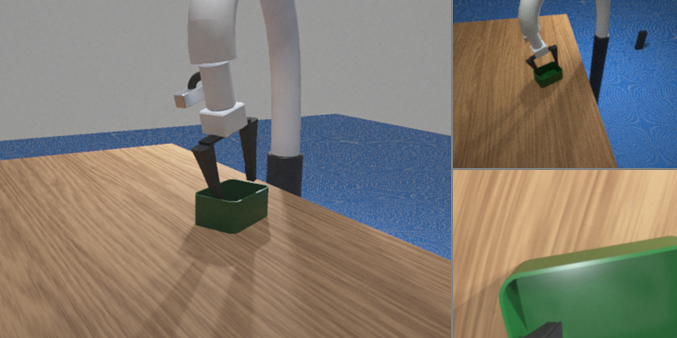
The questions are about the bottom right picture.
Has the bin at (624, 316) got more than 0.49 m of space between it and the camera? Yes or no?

no

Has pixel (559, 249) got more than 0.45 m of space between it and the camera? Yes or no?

no

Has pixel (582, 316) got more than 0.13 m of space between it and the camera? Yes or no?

yes

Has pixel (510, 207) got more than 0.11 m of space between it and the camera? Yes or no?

yes

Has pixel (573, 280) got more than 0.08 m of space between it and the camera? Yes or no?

yes

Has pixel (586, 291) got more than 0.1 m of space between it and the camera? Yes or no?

yes

